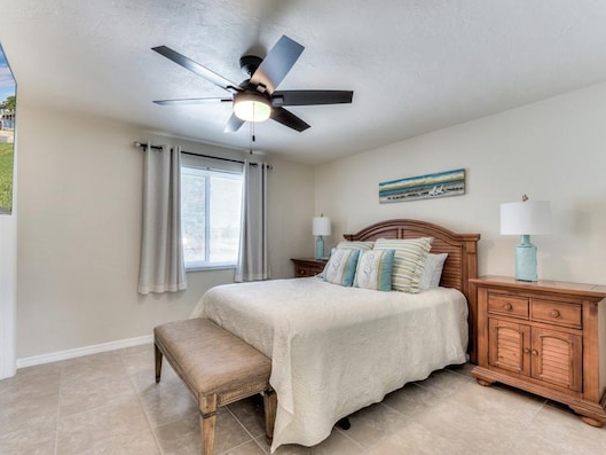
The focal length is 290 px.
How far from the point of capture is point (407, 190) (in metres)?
3.54

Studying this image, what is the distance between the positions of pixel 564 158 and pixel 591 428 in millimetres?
1962

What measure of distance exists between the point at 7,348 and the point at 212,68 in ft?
9.47

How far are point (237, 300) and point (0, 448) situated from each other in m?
1.53

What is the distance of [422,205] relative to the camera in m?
3.41

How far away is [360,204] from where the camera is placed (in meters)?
4.14

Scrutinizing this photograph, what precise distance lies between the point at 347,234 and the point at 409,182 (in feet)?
3.78

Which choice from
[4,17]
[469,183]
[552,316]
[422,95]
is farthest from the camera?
[469,183]

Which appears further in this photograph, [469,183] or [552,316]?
[469,183]

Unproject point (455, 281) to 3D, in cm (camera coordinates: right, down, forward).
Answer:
(152, 54, 293)

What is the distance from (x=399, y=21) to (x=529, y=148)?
1826 mm

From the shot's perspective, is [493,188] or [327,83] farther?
[493,188]

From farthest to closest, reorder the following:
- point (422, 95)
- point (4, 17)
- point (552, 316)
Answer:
point (422, 95), point (552, 316), point (4, 17)

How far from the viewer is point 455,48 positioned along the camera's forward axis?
190 cm

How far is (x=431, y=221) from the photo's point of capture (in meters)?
3.31

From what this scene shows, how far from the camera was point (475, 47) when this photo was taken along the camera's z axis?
1.89 meters

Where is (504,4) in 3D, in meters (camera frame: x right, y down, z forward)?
(1.03, -1.14, 1.55)

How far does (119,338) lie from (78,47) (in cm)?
273

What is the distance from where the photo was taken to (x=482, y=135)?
2946 millimetres

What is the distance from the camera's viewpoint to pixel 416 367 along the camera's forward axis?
2207 millimetres

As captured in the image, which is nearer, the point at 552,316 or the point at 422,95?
the point at 552,316

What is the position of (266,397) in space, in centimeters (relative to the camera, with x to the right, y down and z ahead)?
(-21, 99, 165)

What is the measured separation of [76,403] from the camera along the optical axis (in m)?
2.02
